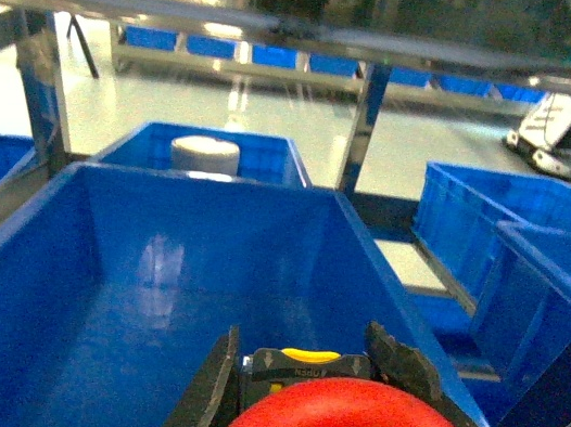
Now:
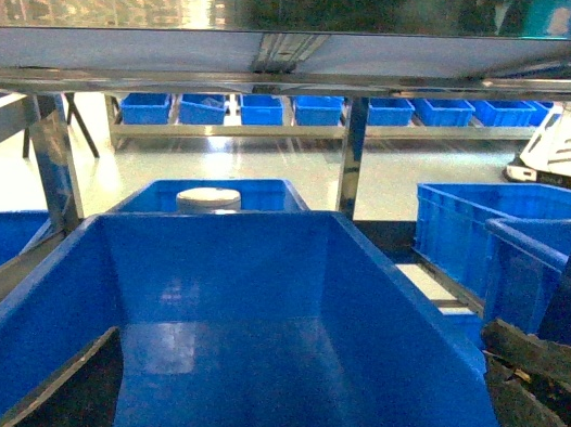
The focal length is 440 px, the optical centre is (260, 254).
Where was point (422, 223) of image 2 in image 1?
[426, 205]
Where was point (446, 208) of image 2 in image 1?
[453, 195]
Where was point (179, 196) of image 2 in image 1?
[174, 144]
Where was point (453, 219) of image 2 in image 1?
[458, 207]
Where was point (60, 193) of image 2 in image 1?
[46, 119]
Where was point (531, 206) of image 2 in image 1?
[539, 201]
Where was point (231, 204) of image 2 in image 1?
[229, 160]
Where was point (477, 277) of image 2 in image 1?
[472, 272]
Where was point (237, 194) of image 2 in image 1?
[236, 149]
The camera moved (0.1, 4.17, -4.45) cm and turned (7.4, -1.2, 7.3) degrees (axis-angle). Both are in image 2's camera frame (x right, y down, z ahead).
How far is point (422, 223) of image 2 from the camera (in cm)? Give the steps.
Match in image 1: (426, 205)
Lens distortion: small
With the camera's turn undone = (426, 205) rotated by (-7.4, 1.2, -7.3) degrees = (431, 240)
Disparity in y = 240 - 223 = 17 px
Pixels from centre = 240 - 254 = -14 px
Depth = (focal length * move down - pixels from centre * move ahead) / disparity = (440 * 4.17 - (-14) * (-4.45)) / 17 = (1834.8 - 62.3) / 17 = 1772.5 / 17 = 104.3 cm
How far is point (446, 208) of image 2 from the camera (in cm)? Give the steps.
Match in image 1: (453, 195)
Lens distortion: small
With the camera's turn undone = (453, 195) rotated by (-7.4, 1.2, -7.3) degrees = (456, 227)
Disparity in y = 227 - 208 = 19 px
Pixels from centre = 227 - 254 = -27 px
Depth = (focal length * move down - pixels from centre * move ahead) / disparity = (440 * 4.17 - (-27) * (-4.45)) / 19 = (1834.8 - 120.15) / 19 = 1714.65 / 19 = 90.2 cm
